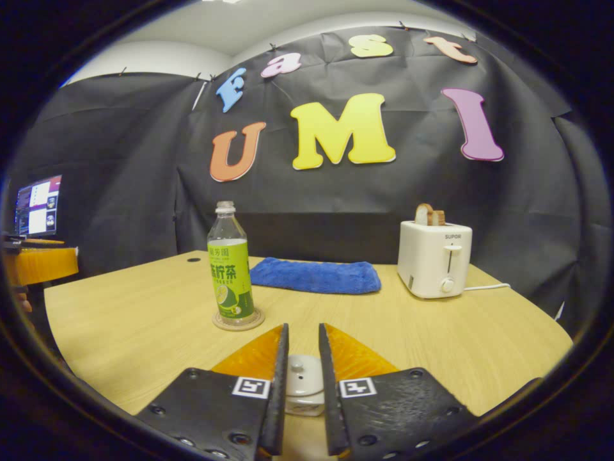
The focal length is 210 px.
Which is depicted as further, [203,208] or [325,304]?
[203,208]

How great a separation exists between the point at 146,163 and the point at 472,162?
1431 mm

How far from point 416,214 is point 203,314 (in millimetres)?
617

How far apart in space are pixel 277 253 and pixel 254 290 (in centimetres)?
31.8

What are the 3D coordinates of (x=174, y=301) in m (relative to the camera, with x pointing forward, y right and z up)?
(0.341, -0.283, -0.170)

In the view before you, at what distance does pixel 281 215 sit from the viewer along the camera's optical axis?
2.409ft

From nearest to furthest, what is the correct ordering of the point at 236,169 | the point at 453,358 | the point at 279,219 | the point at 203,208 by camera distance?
the point at 453,358, the point at 279,219, the point at 236,169, the point at 203,208

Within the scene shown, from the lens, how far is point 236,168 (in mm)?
823

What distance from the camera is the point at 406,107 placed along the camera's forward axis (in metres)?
0.512

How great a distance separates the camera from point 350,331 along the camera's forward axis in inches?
10.65

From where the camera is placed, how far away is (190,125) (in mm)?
940

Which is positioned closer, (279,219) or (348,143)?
(348,143)

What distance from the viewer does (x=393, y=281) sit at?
479mm

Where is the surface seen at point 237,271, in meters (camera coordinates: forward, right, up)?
(0.274, -0.099, -0.065)

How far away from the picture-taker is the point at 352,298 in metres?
0.395

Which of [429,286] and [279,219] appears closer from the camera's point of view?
[429,286]

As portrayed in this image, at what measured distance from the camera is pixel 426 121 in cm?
48.5

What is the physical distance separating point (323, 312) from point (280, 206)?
49.6cm

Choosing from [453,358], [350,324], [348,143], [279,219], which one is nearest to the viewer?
[453,358]

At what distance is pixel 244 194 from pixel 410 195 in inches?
24.53

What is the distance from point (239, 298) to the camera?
276 millimetres

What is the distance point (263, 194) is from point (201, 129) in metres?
0.686

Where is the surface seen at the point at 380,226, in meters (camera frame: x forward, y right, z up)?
(0.604, 0.227, 0.013)
